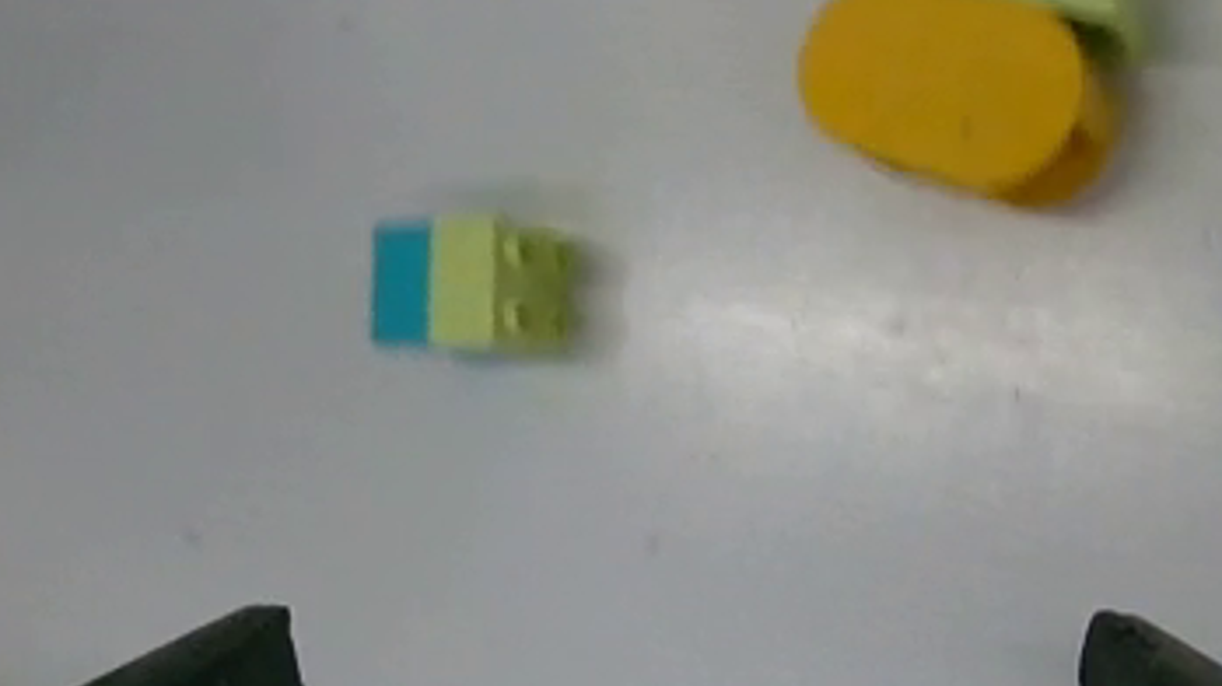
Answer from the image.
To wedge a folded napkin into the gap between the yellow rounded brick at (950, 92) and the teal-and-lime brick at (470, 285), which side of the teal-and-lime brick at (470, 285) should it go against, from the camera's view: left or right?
right
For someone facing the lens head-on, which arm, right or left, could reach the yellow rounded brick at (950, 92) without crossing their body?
left
